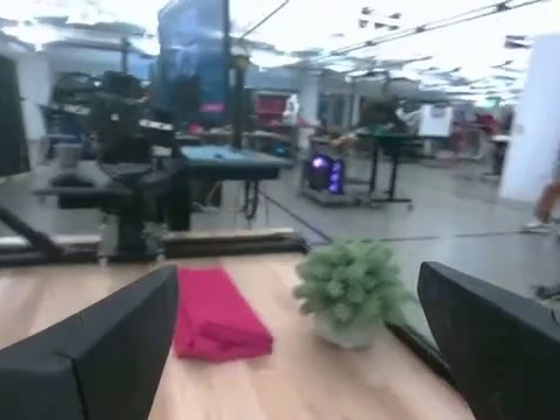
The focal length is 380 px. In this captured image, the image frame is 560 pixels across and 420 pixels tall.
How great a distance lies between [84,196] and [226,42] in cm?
58.2

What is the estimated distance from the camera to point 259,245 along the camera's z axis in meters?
0.852

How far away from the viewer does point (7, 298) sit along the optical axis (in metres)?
0.567

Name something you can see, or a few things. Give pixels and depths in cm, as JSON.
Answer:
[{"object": "folded red cloth", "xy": [219, 309], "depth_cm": 56.7}, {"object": "bushy green plant", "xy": [349, 286], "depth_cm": 46.1}]

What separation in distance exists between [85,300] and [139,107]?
1.023ft

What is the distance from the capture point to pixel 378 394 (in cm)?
43.3

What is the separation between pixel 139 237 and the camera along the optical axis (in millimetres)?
753

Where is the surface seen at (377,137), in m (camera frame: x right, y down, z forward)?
(1.233, -0.928, 4.876)

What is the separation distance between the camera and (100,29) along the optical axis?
13.592 ft

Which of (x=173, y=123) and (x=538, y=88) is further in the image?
(x=538, y=88)

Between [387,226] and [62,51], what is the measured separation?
406.3 centimetres

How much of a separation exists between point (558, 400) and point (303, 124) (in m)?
4.984

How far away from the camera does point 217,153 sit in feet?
4.431

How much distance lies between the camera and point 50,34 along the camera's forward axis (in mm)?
4014

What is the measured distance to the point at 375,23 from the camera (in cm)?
489.3

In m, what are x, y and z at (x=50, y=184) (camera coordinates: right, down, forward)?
(-0.640, -0.070, 1.024)

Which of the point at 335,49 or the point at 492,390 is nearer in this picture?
the point at 492,390

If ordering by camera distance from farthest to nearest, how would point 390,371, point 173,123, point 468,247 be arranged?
point 468,247
point 173,123
point 390,371
